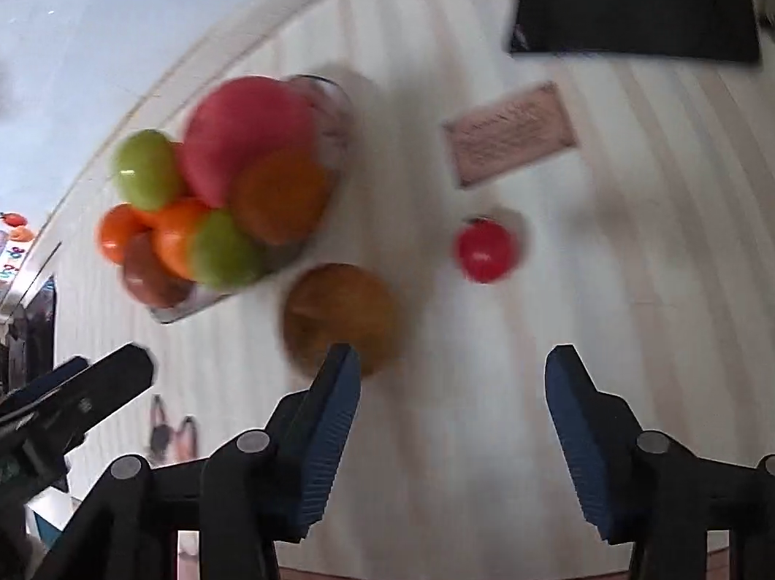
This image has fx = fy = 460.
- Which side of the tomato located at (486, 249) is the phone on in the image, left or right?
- Right
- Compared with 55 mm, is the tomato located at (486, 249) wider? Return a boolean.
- False
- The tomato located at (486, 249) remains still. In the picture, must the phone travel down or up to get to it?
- Down
